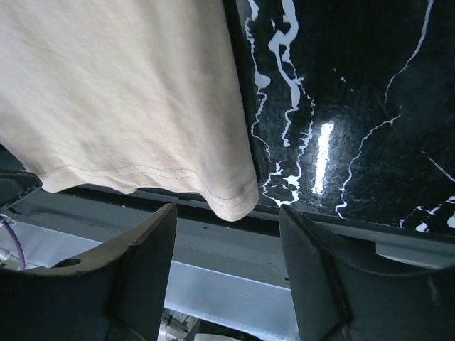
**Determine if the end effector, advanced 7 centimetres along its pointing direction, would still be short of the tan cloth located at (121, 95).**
no

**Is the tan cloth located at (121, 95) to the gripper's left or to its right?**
left

